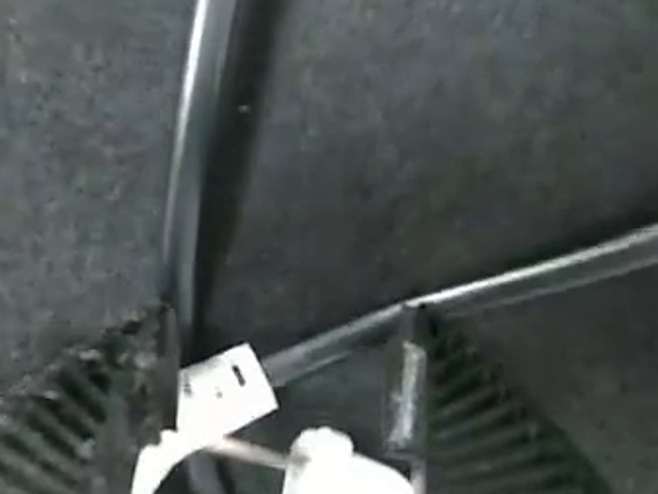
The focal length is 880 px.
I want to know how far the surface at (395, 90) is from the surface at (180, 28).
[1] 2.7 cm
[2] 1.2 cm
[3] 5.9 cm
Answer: [1] 2.7 cm
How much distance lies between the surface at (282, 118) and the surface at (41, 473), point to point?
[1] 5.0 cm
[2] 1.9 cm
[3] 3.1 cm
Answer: [1] 5.0 cm
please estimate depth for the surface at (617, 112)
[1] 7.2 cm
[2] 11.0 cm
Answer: [2] 11.0 cm
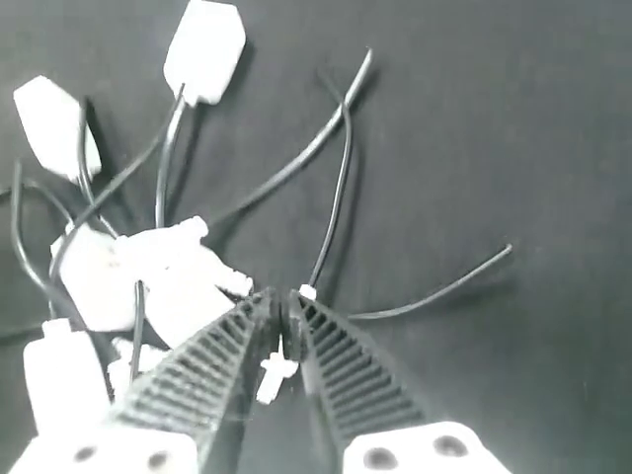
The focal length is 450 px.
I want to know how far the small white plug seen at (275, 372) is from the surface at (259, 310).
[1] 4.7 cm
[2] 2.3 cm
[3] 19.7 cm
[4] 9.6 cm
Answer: [4] 9.6 cm
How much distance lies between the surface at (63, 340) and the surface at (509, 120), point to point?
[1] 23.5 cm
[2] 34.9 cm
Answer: [1] 23.5 cm
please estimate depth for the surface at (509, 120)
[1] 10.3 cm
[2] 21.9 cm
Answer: [2] 21.9 cm
